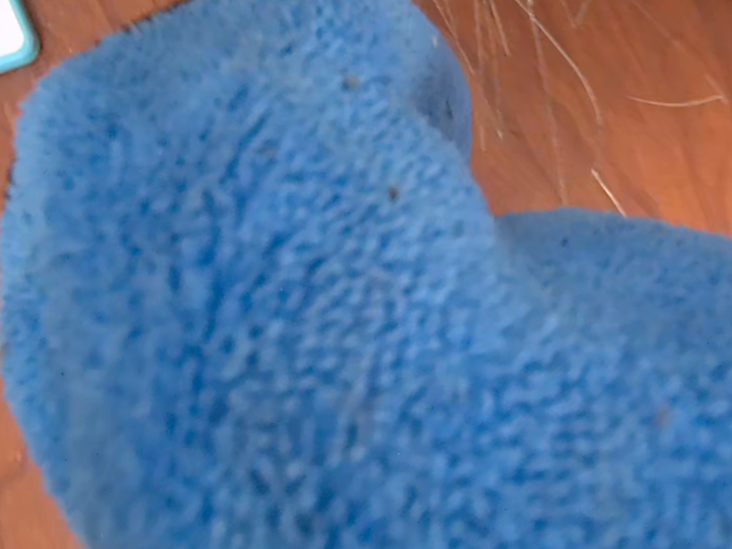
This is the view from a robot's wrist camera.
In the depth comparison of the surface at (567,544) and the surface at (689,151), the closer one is the surface at (567,544).
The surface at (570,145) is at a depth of 22 cm.
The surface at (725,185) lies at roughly 22 cm from the camera.
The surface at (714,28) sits 22 cm from the camera.
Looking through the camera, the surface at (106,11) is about 23 cm away.
